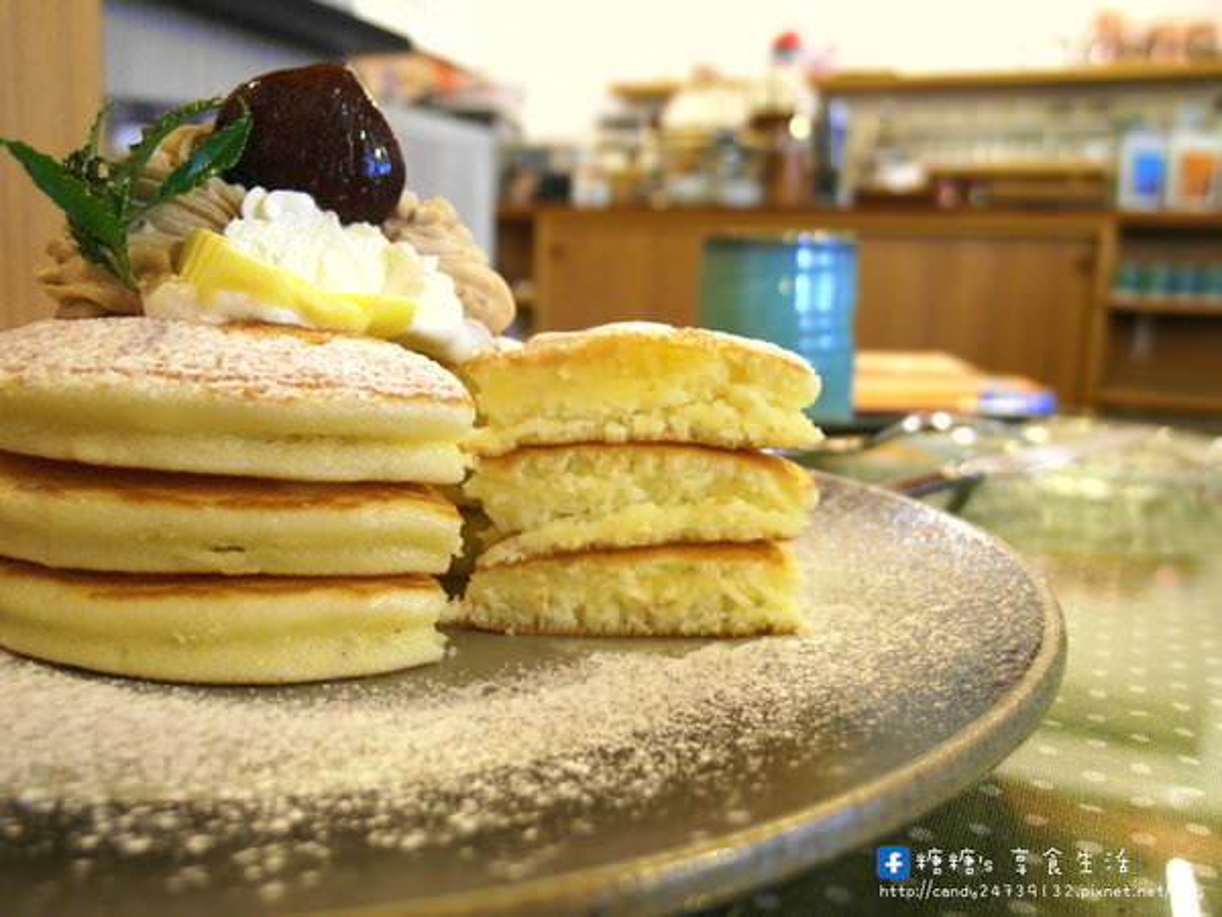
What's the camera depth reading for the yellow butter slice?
15.7in
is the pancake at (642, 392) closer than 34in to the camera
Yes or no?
yes
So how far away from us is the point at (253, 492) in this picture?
14.2in
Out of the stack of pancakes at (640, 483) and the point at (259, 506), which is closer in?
the point at (259, 506)
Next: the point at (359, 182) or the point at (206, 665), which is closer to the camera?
the point at (206, 665)
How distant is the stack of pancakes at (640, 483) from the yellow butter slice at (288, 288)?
3.8in
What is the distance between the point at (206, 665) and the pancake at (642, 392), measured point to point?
4.8in
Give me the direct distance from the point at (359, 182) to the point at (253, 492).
4.3in
